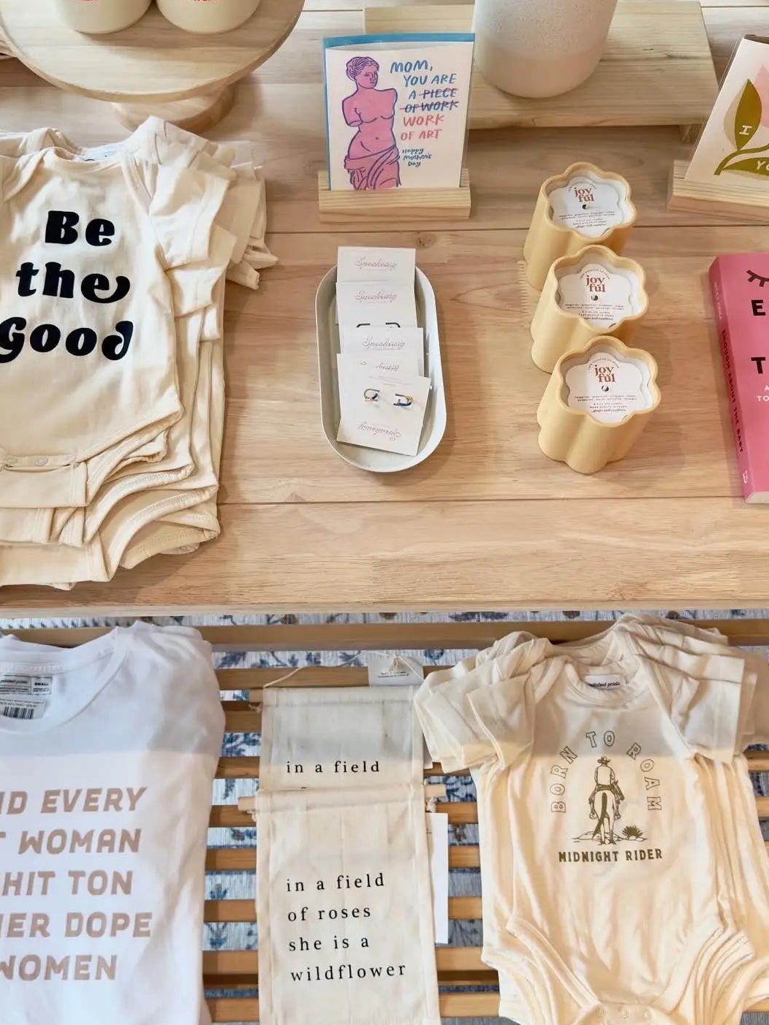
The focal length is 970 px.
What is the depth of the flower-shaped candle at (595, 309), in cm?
90.3
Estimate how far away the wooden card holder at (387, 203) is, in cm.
102.1
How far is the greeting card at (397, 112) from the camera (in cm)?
93.1
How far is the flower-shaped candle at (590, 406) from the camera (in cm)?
87.5
